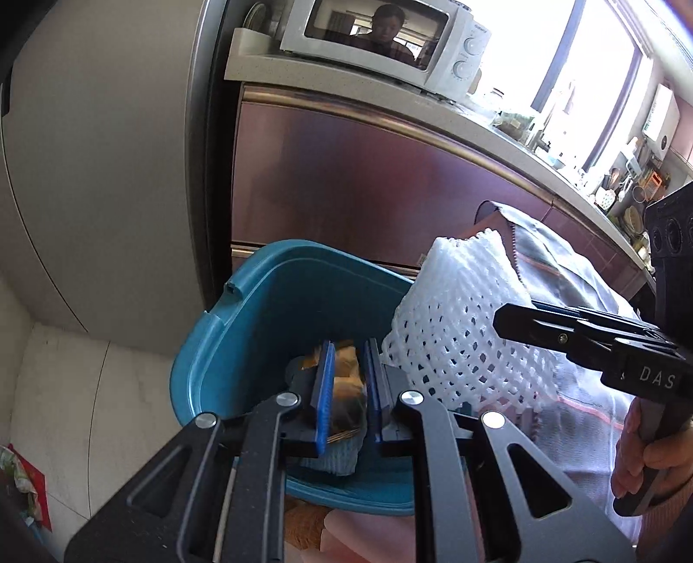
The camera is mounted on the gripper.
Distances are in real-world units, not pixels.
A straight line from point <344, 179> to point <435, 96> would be 13.4 in long.
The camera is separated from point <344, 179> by 16.9 in.
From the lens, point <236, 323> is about 6.8 in away.
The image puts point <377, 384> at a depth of 3.5 in.
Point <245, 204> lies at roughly 17.5 in from the camera.
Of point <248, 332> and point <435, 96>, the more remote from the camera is point <435, 96>.
